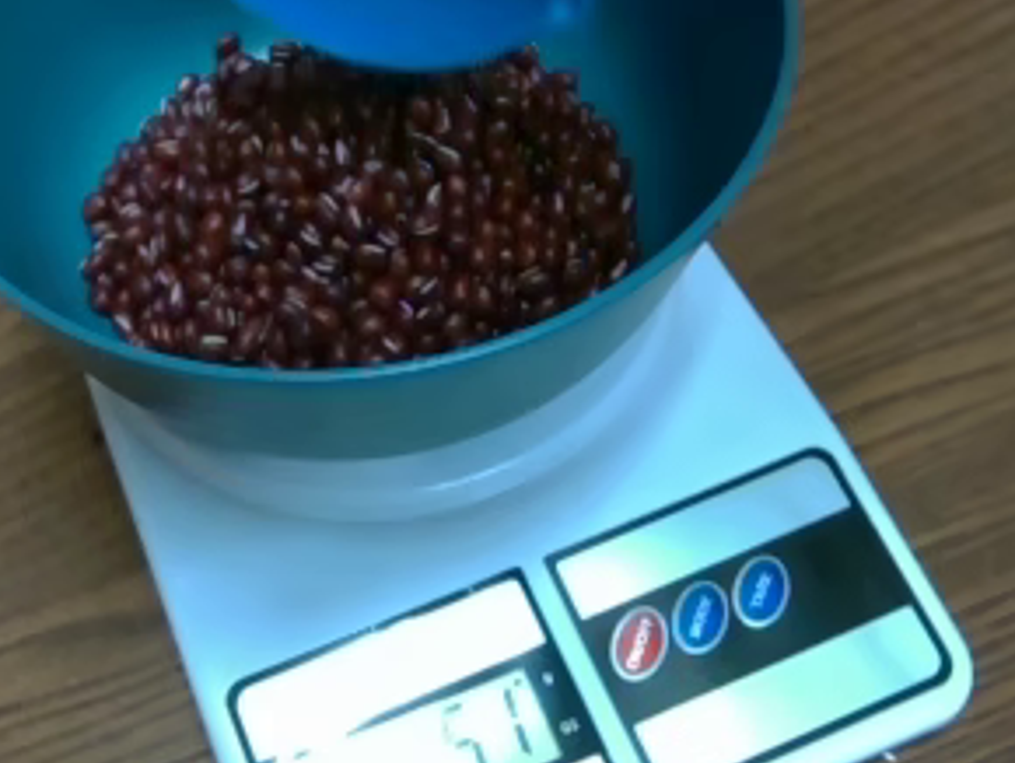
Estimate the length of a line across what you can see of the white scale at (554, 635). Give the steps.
Real span ≈ 15.0 cm
Edge pixels: (197, 695), (859, 467)
Span in the image = √((859 − 197)² + (695 − 467)²) = 700 px
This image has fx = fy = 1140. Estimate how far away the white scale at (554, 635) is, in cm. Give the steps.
Distance from the camera = focal length × real span / span in the image = 1140 × 15.0 / 700 = 24.4 cm
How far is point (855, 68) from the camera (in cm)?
32.6
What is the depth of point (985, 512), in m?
0.26
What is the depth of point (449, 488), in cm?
23.6
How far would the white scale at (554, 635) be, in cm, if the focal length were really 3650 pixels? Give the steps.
Distance from the camera = focal length × real span / span in the image = 3650 × 15.0 / 700 = 78.2 cm
